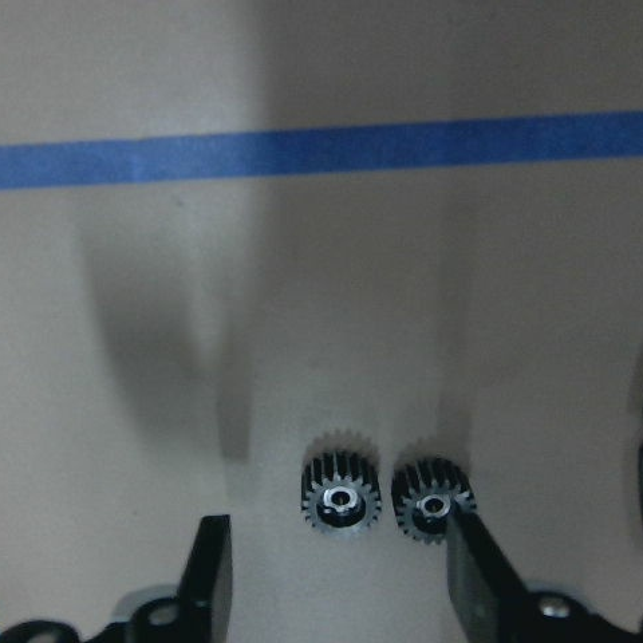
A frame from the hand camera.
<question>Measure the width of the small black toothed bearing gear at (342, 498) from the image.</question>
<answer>Approximately 0.8 inches.</answer>
